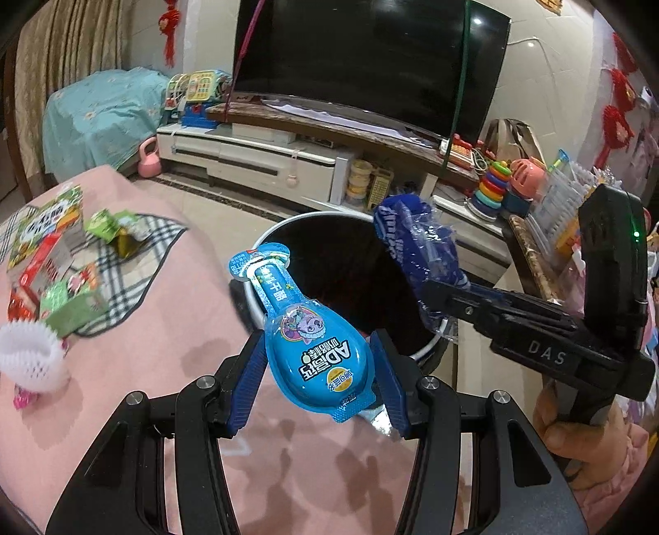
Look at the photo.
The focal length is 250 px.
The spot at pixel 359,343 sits 108 millimetres from the camera.
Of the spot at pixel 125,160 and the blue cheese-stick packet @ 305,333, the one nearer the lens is the blue cheese-stick packet @ 305,333.
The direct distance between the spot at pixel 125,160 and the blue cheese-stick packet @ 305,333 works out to 1670 millimetres.
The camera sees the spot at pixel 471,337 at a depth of 691 millimetres.
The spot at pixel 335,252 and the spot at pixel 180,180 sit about 1397 millimetres from each other.
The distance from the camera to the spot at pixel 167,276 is 231 millimetres.
